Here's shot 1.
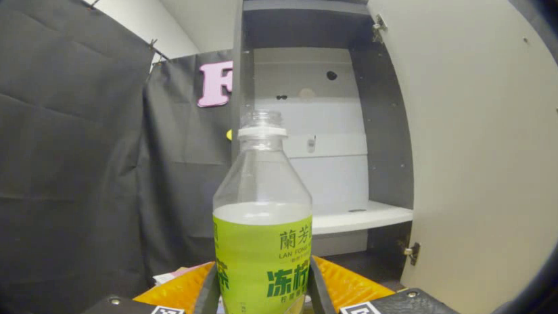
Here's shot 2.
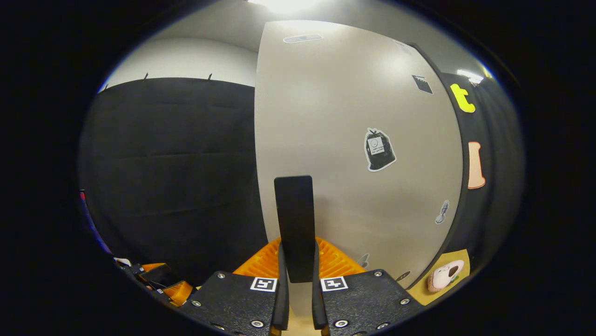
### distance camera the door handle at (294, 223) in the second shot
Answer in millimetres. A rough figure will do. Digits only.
120

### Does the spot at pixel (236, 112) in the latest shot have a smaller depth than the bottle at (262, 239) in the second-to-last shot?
No

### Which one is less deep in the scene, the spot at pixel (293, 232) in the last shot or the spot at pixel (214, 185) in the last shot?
spot at pixel (293, 232) in the last shot

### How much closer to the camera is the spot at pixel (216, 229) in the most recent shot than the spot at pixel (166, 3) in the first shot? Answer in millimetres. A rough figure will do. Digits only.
1223

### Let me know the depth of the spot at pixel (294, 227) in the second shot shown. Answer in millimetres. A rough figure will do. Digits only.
120

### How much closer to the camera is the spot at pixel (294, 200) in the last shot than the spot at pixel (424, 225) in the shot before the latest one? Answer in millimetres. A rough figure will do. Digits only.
235

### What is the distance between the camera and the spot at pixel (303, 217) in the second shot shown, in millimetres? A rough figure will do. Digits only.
121

